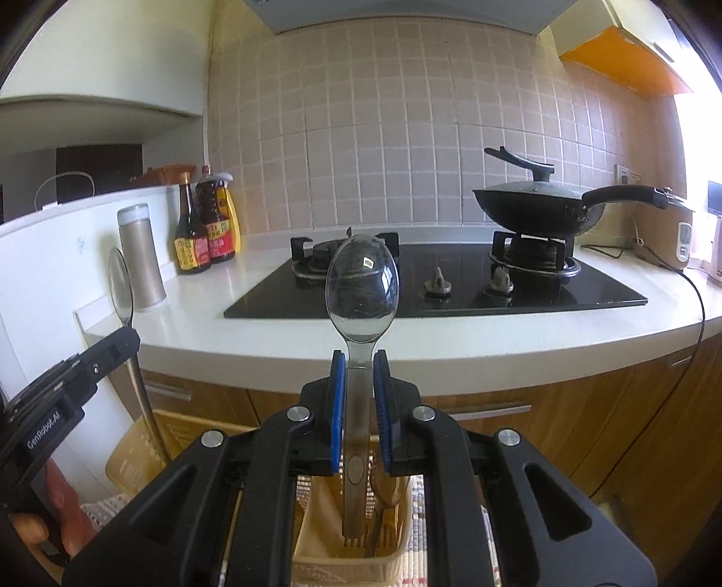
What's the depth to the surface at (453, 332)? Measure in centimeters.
30.0
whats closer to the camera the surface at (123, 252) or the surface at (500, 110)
surface at (123, 252)
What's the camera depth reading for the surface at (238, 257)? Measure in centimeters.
76.0
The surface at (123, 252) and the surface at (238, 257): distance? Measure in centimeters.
39.5
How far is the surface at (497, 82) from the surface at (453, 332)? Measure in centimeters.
80.3
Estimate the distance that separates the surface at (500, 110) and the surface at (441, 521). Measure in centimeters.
92.1
